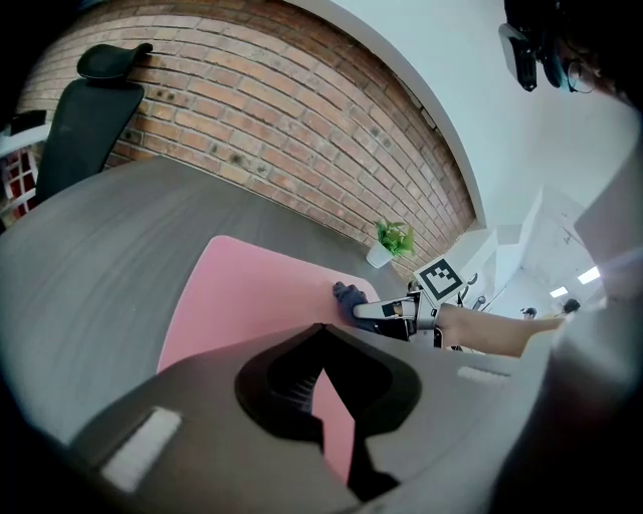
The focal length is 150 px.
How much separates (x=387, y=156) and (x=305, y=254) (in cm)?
54.2

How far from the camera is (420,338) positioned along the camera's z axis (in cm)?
19.7

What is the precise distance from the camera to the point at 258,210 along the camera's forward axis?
0.44m

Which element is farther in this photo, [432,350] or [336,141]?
[336,141]

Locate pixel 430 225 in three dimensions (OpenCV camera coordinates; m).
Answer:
(0.683, -0.172, 0.848)

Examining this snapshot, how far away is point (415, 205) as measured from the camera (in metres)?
0.73

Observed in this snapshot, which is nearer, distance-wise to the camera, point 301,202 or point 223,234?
point 223,234

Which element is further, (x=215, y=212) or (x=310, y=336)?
(x=215, y=212)

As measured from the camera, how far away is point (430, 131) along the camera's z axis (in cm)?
49.8

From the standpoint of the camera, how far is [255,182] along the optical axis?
1.655ft

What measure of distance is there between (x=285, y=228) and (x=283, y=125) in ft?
1.17

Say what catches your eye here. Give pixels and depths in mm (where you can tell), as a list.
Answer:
- cloth (349, 298): 283 mm
- black office chair (91, 110)

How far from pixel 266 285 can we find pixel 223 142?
52.2 cm

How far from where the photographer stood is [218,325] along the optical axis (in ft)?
0.49

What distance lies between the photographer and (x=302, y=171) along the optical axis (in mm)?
524

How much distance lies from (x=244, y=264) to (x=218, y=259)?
0.04m

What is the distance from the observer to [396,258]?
947mm

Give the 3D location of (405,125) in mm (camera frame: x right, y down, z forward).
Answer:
(341, -530, 478)
